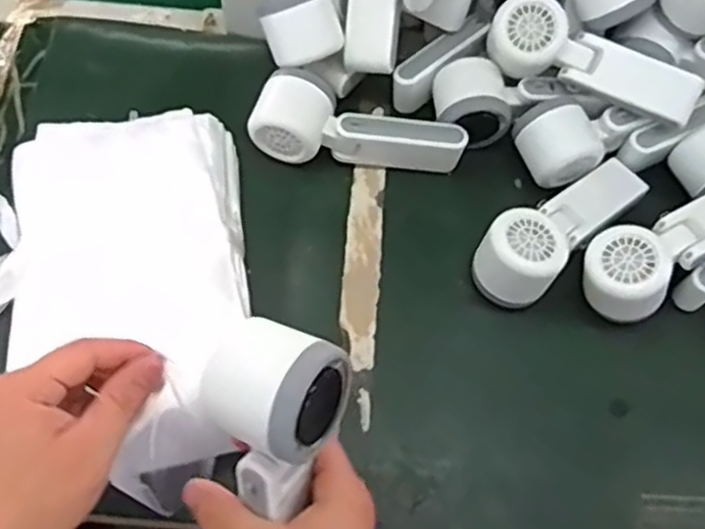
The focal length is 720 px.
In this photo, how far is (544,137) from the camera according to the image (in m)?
0.56

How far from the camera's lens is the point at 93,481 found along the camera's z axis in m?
0.34

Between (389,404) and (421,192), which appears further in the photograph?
(421,192)

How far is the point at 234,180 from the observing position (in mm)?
556

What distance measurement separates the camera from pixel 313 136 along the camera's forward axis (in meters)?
0.56

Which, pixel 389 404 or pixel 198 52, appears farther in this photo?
pixel 198 52

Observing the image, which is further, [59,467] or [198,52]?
[198,52]

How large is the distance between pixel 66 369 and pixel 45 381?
11 mm

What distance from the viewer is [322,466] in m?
0.38

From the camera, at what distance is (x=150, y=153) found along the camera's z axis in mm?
537

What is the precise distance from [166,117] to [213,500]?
0.30 m

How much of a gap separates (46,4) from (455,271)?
0.44m

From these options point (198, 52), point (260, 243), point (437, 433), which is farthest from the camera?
point (198, 52)

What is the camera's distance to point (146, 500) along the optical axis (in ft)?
1.34

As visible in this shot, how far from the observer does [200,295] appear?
48.1 centimetres

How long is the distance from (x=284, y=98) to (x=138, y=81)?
0.466 ft

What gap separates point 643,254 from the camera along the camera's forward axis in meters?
0.50

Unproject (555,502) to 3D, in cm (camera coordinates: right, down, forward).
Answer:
(13.6, 16.0, 48.2)

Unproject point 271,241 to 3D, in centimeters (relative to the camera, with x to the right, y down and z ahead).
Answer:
(-6.3, -1.8, 55.9)

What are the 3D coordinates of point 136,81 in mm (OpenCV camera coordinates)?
(-184, -156, 613)

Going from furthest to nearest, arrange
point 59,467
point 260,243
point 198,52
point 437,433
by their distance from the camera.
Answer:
1. point 198,52
2. point 260,243
3. point 437,433
4. point 59,467

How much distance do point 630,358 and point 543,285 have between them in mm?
86

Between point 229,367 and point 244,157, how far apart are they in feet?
0.91
